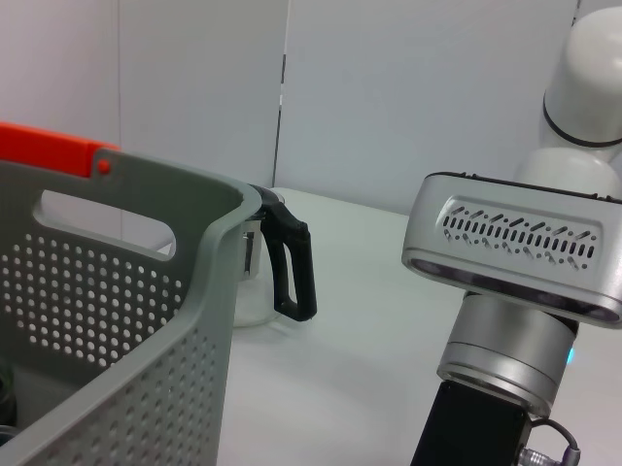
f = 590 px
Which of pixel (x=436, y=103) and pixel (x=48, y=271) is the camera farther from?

pixel (x=436, y=103)

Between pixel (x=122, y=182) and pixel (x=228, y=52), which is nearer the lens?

pixel (x=122, y=182)

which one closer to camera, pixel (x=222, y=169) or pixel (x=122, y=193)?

pixel (x=122, y=193)

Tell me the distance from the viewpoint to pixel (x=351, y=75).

87.0 cm

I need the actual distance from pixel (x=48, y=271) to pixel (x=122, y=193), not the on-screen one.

9.1 cm

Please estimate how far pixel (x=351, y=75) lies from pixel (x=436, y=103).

13.1 cm

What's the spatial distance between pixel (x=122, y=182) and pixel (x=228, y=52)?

42.4 cm

